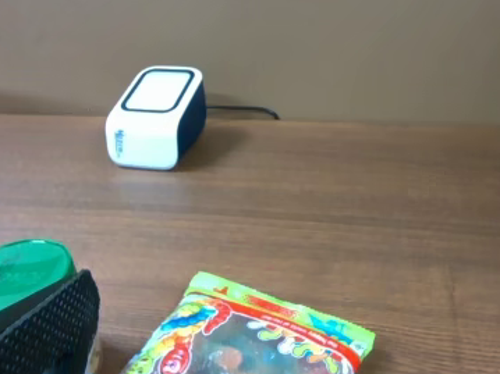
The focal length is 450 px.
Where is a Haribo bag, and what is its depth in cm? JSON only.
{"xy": [250, 342], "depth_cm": 26.1}
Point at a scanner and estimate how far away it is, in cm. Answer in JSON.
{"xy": [158, 116], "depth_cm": 50.6}
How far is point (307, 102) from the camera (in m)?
0.631
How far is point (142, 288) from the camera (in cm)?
35.1
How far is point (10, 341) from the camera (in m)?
0.069
